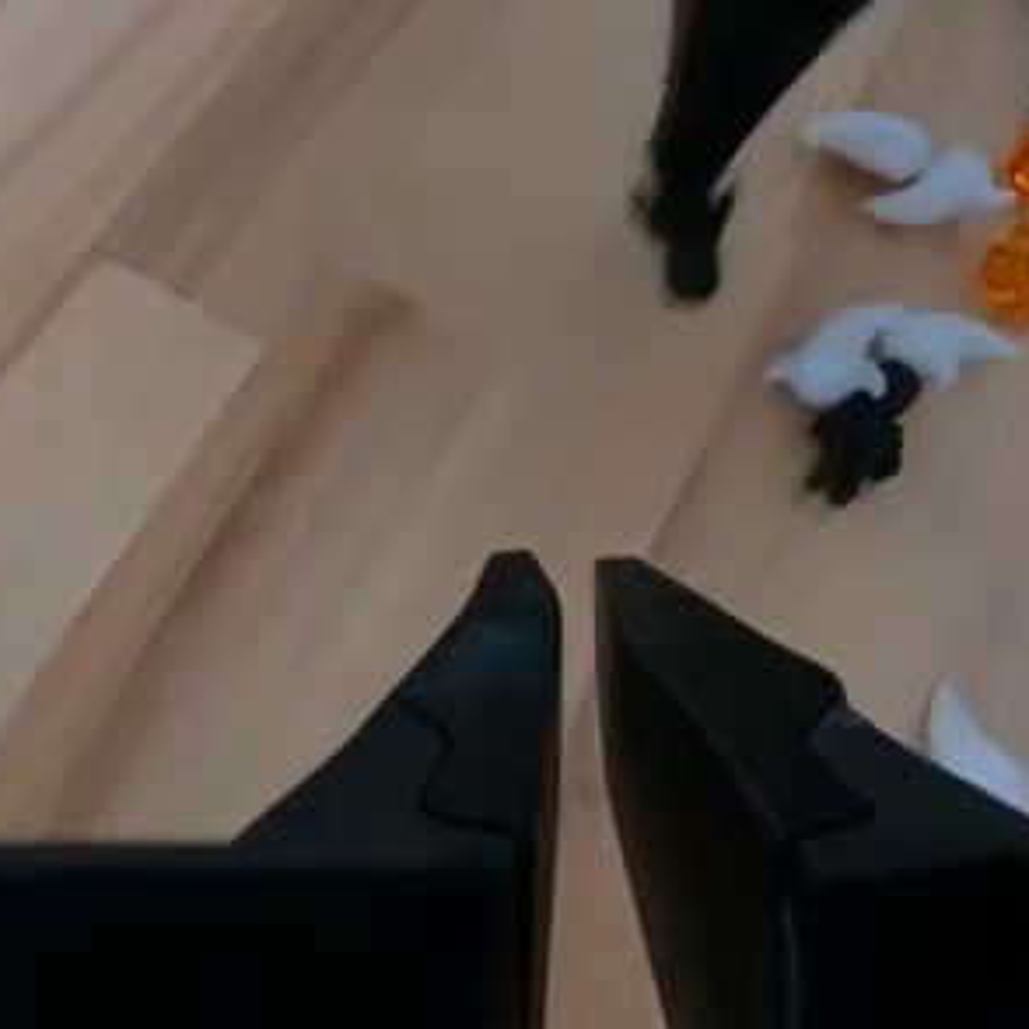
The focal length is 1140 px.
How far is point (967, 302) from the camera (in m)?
0.27
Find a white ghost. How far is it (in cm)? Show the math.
Location: (876, 141)
Opposite edges: (818, 115), (928, 162)
Apparent size = √((928 - 818)² + (162 - 115)²) = 120 px
True size ≈ 2.9 cm
Distance = focal length × true size / apparent size = 1140 × 2.9 / 120 = 27.6 cm
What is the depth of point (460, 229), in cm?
26.3
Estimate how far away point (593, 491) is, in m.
0.24
